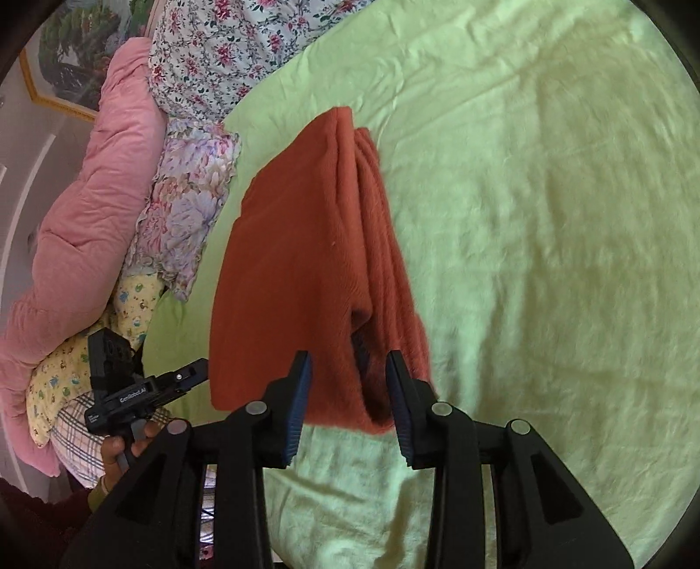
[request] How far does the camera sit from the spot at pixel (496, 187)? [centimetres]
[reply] 14.6
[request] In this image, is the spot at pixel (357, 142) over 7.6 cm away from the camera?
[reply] Yes
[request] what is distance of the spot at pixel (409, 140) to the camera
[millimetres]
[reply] 200
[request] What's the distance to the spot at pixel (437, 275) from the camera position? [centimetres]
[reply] 16.0
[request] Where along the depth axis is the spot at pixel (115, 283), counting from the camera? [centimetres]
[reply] 52.1
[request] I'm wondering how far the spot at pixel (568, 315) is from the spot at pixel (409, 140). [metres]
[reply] 0.180
